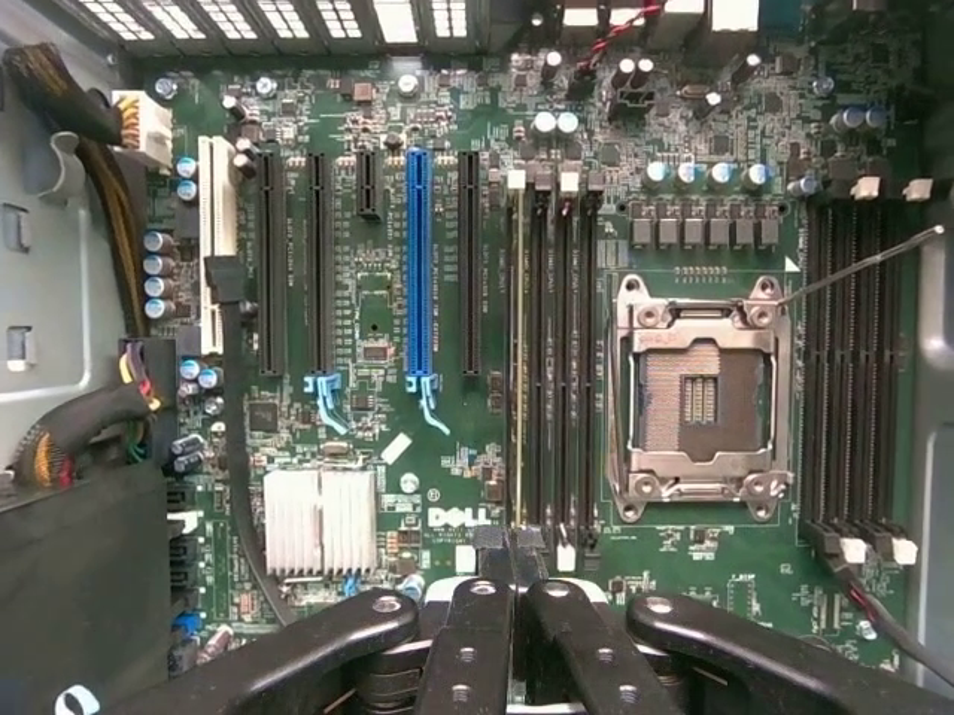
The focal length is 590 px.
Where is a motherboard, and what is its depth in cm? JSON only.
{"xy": [492, 432], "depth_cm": 25.0}
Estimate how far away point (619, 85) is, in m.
0.242
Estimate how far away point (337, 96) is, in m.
0.245
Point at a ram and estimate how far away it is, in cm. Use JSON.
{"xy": [517, 358], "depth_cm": 22.7}
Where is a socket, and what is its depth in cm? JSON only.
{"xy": [696, 395], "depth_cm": 24.7}
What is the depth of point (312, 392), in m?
0.251
